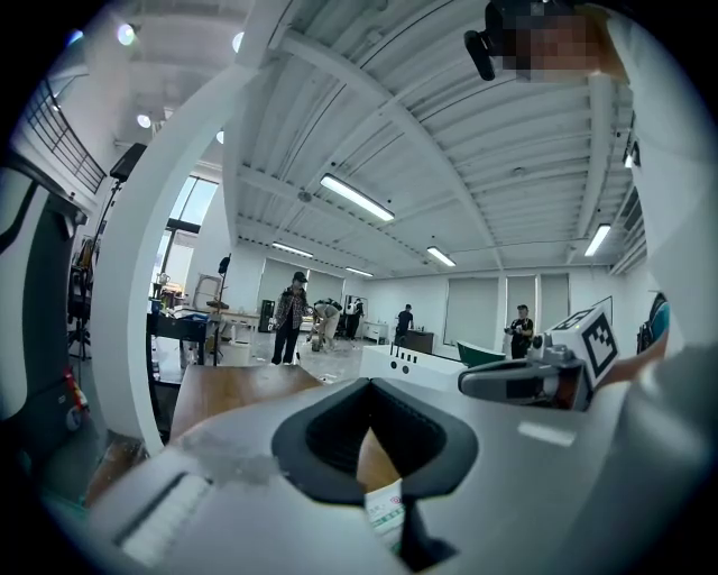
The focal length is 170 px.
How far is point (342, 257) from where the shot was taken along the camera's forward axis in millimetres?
4883

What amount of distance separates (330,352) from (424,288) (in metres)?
3.117

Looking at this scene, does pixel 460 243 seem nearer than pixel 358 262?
Yes

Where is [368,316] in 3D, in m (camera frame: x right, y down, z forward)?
(0.162, 0.816, 5.336)

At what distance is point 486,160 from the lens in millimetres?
1389

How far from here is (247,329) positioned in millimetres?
4354

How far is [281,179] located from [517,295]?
18.317 ft

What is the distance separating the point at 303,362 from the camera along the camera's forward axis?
115.31 inches

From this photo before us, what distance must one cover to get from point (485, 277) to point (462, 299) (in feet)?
2.767

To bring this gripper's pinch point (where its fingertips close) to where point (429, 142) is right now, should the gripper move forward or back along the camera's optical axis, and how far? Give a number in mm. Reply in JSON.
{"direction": "forward", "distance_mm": 1150}

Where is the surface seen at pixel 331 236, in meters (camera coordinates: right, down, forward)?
(-0.786, -1.335, 4.029)

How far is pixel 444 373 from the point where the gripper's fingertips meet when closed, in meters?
2.076

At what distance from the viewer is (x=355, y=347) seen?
4.586 meters

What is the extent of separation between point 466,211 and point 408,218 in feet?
3.222

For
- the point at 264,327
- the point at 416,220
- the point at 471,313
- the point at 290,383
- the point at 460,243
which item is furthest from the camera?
the point at 264,327

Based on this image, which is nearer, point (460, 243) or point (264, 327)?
point (460, 243)

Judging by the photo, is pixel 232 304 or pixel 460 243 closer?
pixel 460 243

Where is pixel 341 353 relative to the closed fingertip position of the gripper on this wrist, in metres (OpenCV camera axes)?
(-0.537, 1.470, 3.846)

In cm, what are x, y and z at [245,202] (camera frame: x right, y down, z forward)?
(-240.8, -179.1, 281.8)

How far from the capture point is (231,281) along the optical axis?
4419 mm

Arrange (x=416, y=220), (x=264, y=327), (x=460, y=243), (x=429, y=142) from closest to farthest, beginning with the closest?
1. (x=429, y=142)
2. (x=416, y=220)
3. (x=460, y=243)
4. (x=264, y=327)

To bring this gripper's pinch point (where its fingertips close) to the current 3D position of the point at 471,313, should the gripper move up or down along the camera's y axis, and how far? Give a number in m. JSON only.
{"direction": "down", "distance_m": 0.569}

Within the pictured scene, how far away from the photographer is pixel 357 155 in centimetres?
172.0

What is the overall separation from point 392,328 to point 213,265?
18.875ft

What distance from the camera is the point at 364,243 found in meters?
4.137

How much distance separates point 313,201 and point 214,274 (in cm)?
418.5

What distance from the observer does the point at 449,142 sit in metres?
1.328
